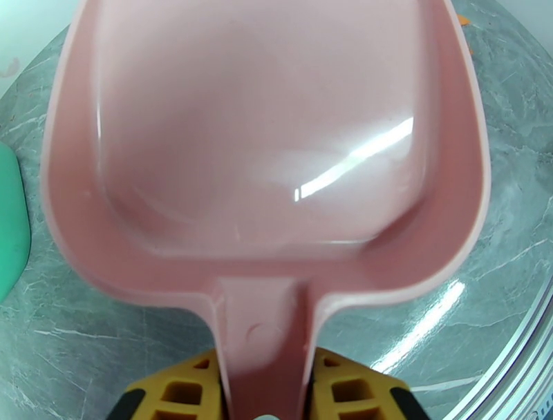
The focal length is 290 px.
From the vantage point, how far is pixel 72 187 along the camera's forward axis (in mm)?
77

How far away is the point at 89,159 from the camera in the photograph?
8.5cm

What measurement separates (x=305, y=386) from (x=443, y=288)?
172 millimetres

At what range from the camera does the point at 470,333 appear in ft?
0.57

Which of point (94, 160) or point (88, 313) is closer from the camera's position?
point (94, 160)

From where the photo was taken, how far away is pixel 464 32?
0.778ft

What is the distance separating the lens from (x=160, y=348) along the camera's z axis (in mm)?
191

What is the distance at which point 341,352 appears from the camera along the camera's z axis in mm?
182

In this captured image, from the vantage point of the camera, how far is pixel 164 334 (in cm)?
19.3

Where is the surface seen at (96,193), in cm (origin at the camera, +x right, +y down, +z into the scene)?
(-6.1, -0.8, 8.8)

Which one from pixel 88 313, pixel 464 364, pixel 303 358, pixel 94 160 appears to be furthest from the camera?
pixel 88 313

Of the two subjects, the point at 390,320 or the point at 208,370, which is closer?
the point at 208,370

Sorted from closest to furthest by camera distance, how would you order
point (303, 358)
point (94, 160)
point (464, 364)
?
point (303, 358), point (94, 160), point (464, 364)

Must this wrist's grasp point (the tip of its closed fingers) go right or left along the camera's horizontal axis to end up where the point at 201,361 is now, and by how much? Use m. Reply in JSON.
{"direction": "left", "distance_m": 0.023}

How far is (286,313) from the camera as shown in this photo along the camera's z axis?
0.06m

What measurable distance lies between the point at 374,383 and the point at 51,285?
0.28 meters

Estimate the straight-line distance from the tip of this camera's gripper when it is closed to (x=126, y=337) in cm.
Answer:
16.4

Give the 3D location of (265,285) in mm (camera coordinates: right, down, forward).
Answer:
(-1, 16, 65)

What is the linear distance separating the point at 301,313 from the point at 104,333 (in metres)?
0.21

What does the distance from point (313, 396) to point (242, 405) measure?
0.02m

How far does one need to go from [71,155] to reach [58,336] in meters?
0.23

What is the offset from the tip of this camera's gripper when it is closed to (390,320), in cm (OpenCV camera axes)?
(8.3, 2.6, 9.4)

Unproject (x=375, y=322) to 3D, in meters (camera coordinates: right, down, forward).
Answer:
(0.074, 0.075, 0.184)

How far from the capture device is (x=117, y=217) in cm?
9.1

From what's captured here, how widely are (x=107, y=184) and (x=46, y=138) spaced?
30 millimetres

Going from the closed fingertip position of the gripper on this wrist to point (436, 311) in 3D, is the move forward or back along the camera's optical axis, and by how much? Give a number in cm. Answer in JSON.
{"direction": "forward", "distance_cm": 9.1}

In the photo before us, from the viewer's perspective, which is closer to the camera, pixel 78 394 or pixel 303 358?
pixel 303 358
